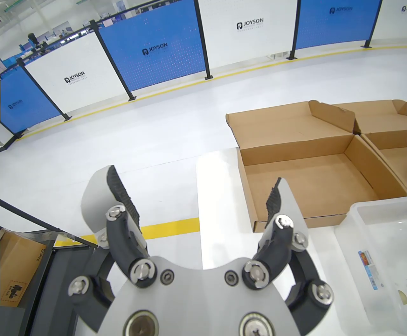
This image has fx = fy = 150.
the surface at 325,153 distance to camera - 0.43 meters.
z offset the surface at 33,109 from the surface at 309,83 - 0.83 meters.
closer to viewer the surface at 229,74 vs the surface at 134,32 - The surface at 134,32.
